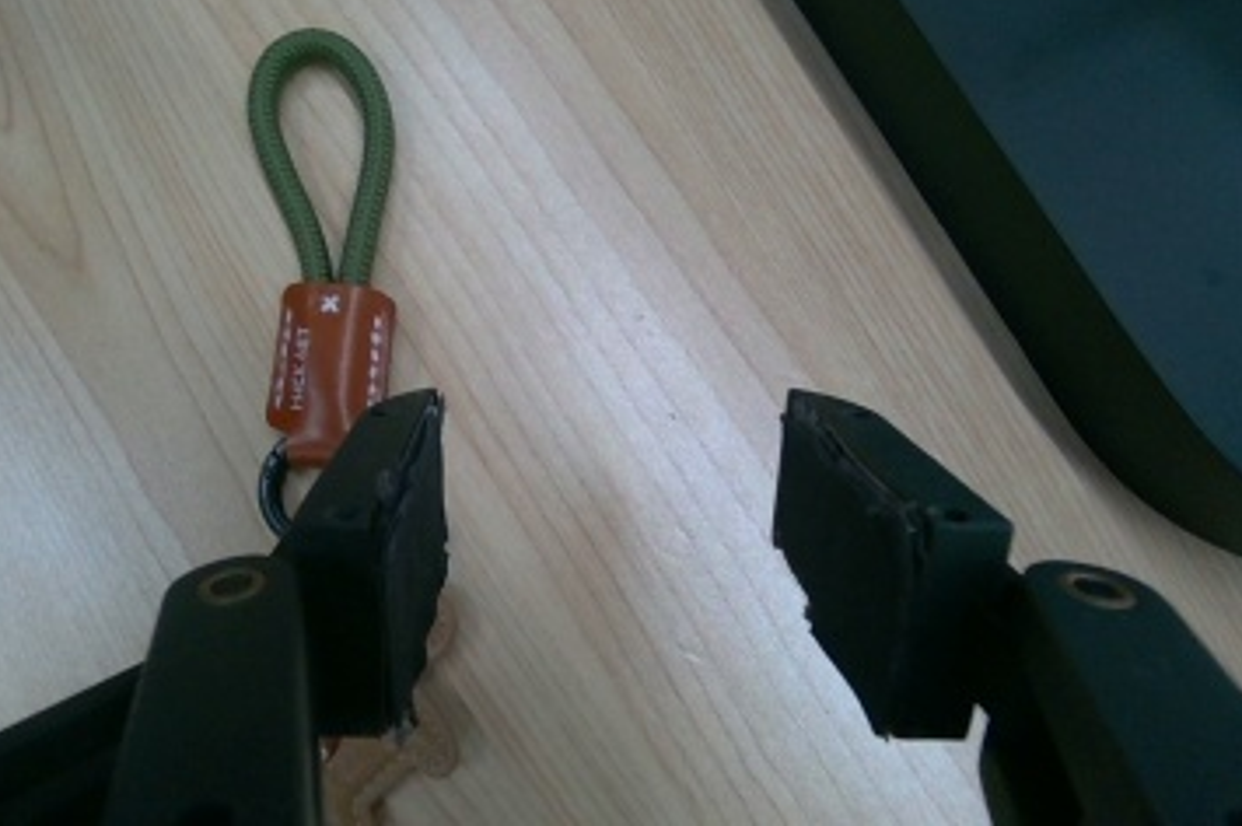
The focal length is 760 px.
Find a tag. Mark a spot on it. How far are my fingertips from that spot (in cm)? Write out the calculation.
Where the fingertips would meet: pixel (608, 449), depth ≈ 11.2 cm
Tag: pixel (334, 330), depth ≈ 16.3 cm
Forward = object depth - fingertip depth = 16.3 - 11.2 = 5.1 cm
Right of the fingertips ≈ -5.5 cm
Down from the fingertips ≈ -2.2 cm
Total distance = √(forward² + right² + down²) = √(5.1² + (-5.5)² + (-2.2)²) = 7.8 cm
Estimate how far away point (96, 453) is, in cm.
16.9
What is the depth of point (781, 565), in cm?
17.0
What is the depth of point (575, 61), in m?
0.187
